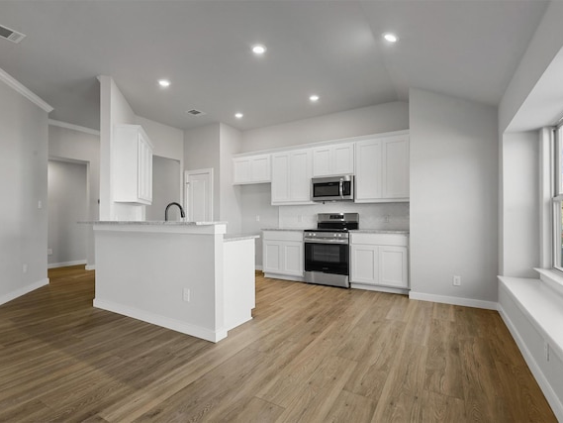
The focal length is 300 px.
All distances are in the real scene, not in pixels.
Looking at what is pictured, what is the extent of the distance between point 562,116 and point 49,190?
842 centimetres

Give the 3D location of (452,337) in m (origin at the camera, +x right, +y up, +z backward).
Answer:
(1.53, -1.13, -2.72)

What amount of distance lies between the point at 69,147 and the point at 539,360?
748 centimetres

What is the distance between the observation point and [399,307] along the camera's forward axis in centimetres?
362

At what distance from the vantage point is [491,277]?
3564mm

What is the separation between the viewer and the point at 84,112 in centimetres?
519

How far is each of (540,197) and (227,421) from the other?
3337mm

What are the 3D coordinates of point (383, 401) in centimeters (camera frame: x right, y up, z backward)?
(60, -112, -178)

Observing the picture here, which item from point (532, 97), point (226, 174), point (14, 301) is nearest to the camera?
point (532, 97)

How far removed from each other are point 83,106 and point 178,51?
268cm

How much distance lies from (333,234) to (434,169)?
1652 mm

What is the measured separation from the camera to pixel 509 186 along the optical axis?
10.3 ft

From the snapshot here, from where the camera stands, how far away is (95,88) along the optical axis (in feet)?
14.0

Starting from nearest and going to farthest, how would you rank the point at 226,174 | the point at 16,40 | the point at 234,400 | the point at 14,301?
the point at 234,400 → the point at 16,40 → the point at 14,301 → the point at 226,174

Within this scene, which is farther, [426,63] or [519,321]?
[426,63]

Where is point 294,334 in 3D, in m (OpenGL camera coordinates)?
(0.12, -1.13, -2.77)

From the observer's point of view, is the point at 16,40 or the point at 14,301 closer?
the point at 16,40

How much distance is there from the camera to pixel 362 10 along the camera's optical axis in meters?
2.63

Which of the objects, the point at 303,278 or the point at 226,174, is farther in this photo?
the point at 226,174

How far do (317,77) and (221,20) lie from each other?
1.59 metres

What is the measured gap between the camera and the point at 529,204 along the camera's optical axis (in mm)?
3057

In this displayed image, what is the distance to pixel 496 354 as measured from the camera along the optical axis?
2.39 m

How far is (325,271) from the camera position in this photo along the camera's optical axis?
4739 millimetres
